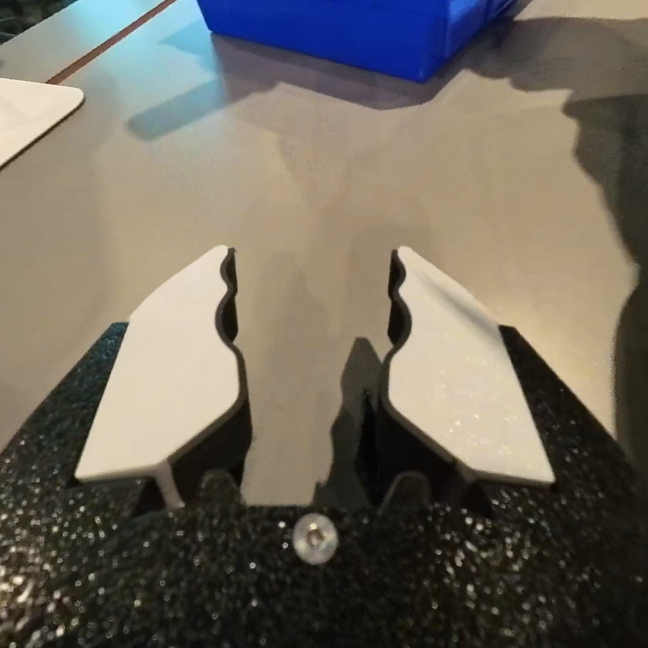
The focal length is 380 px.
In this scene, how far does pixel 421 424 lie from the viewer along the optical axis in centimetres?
7.2

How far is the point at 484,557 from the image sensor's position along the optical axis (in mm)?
53

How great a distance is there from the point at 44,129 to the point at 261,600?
0.402m

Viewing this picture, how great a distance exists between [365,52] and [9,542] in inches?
13.71

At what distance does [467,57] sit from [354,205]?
194mm

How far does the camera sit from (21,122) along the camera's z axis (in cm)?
31.1

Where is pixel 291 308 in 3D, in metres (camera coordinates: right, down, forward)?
(-0.017, -0.010, 0.195)

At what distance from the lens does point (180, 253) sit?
0.220 m

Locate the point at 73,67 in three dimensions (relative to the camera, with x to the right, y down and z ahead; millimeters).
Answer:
(-274, -281, 366)

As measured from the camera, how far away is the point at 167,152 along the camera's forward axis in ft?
0.890

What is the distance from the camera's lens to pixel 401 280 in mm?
110

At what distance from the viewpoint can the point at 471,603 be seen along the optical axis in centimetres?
5.0

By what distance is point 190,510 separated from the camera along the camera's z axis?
0.055m

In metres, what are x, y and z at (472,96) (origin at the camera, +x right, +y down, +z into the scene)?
(0.110, -0.172, 0.265)

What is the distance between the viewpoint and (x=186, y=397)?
0.245ft
